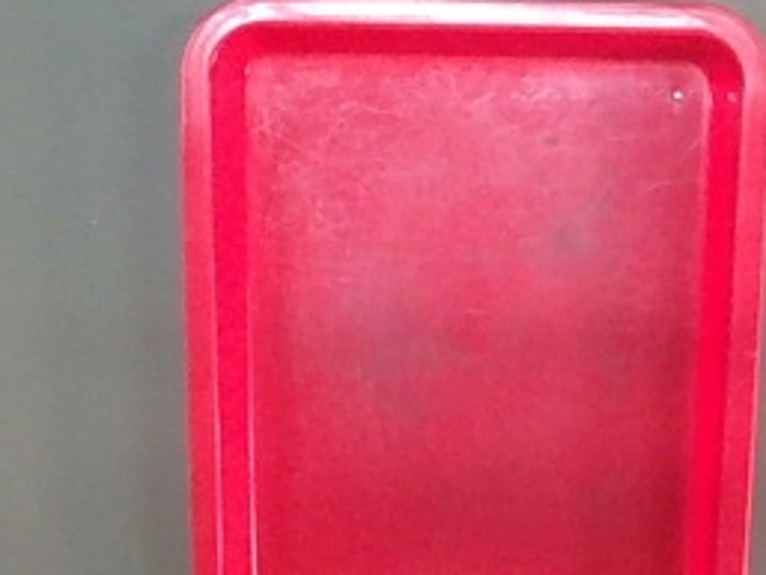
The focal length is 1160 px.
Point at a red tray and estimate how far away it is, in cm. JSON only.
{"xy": [475, 215], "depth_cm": 55.1}
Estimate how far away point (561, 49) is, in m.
0.53
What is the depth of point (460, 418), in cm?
56.8
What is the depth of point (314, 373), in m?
0.57
